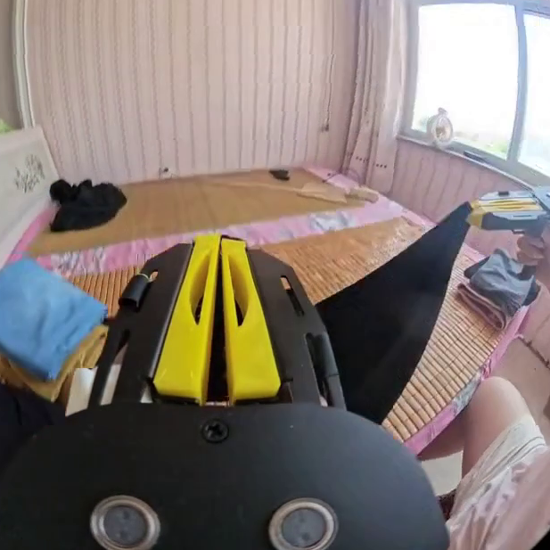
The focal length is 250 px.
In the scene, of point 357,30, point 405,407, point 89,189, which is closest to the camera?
point 405,407

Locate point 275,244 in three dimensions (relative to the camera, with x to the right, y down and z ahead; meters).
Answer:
(0.001, -0.128, 1.071)

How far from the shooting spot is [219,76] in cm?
137.9

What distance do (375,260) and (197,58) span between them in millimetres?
1692

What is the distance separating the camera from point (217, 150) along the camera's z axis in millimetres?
1727

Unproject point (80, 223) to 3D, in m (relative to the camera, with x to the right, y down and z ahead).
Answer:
(-0.986, -0.237, 1.005)

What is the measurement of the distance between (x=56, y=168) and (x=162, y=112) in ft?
2.99

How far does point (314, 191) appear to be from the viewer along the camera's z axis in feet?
5.20

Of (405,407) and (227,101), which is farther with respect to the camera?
(227,101)

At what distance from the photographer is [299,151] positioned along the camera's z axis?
2.02 m

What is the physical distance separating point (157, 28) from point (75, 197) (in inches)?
50.11

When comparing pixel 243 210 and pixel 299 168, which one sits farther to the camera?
pixel 299 168

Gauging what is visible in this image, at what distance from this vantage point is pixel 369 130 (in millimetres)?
1887

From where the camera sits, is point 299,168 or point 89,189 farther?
point 299,168

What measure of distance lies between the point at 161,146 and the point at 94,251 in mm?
1060

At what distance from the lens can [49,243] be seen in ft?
2.87

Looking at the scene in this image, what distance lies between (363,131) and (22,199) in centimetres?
255.9

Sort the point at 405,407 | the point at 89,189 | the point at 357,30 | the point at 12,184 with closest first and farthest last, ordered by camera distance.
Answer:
the point at 405,407
the point at 12,184
the point at 89,189
the point at 357,30

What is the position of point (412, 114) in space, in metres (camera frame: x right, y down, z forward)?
(1.229, -1.259, 1.692)

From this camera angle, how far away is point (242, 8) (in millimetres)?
1095

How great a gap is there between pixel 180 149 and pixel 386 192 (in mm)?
1818

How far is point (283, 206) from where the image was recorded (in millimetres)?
1386

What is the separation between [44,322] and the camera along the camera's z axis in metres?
0.37
